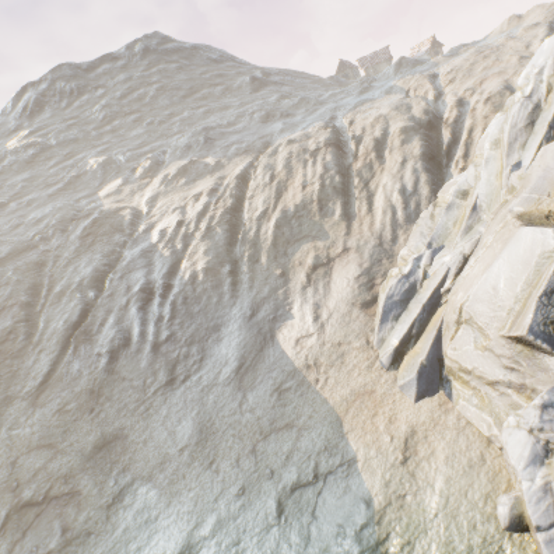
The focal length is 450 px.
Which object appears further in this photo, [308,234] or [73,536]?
[308,234]

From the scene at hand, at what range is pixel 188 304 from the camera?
2951 centimetres

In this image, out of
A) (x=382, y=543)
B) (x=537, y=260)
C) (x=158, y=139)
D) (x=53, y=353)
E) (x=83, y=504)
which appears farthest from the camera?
(x=158, y=139)

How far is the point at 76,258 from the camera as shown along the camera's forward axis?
1556 inches

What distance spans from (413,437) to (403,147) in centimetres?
2149

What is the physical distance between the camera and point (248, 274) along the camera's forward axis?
97.9ft

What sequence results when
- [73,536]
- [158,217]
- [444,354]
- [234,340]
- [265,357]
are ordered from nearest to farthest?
[444,354]
[73,536]
[265,357]
[234,340]
[158,217]

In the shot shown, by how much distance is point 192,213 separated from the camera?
3939 centimetres

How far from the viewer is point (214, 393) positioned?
23709 mm

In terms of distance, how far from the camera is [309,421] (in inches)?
773

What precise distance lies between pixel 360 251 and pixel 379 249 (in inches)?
50.2

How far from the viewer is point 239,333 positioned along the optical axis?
26.4 meters

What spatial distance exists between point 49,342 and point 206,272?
445 inches

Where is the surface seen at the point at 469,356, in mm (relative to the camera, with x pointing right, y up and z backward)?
(7149, -2867, -16504)

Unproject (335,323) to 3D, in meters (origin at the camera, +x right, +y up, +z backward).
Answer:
(3.10, -2.36, -23.63)

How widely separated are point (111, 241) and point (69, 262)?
378 centimetres

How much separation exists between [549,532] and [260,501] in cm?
980

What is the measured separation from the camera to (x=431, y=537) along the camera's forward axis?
13.3m

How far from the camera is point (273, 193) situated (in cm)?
3569

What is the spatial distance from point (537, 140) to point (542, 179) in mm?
1995

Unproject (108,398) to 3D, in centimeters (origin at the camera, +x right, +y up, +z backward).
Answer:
(-927, -657, -2613)

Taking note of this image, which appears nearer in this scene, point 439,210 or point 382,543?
point 382,543

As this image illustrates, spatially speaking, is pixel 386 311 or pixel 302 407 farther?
pixel 386 311
